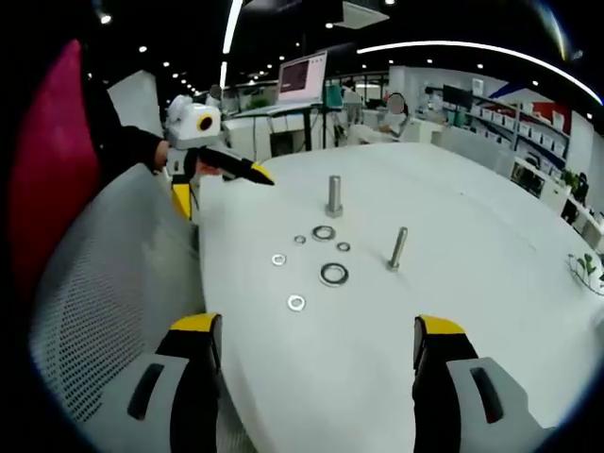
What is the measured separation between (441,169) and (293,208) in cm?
55.3

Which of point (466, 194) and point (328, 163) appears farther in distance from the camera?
point (328, 163)

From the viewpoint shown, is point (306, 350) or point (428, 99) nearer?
point (306, 350)

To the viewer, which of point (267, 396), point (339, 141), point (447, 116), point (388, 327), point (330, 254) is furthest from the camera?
point (447, 116)

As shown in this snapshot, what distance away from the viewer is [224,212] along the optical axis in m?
0.361

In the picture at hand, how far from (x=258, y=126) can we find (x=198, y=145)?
1620 mm

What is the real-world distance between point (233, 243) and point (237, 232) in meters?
0.025

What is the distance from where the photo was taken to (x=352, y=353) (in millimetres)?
154

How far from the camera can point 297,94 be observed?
752 millimetres

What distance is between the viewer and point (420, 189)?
423 millimetres

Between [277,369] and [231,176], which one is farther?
[231,176]

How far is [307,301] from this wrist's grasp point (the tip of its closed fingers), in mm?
81

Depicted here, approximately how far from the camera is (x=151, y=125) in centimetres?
224.7

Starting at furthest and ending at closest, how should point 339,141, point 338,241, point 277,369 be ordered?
1. point 339,141
2. point 338,241
3. point 277,369

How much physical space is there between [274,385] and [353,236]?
0.730 ft

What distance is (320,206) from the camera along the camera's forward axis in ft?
1.196

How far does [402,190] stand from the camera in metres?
0.417

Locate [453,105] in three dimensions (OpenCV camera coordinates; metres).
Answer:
(2.624, -2.254, 2.381)

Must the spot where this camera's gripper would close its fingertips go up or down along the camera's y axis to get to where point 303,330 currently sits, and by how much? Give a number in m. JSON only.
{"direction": "down", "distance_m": 0.037}

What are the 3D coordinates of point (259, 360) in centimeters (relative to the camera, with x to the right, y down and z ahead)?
(-4.5, 12.0, 15.0)

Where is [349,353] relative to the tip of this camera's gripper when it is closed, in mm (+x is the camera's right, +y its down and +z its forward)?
(33, 51, 29)

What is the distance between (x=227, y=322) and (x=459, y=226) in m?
0.400

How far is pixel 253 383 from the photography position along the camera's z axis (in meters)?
0.131

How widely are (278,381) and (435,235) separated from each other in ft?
0.991

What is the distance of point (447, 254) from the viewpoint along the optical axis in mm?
246

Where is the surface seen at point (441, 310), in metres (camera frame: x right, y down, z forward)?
(0.148, 0.092, 0.175)

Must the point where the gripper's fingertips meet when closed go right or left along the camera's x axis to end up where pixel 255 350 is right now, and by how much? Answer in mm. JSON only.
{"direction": "left", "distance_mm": 54}
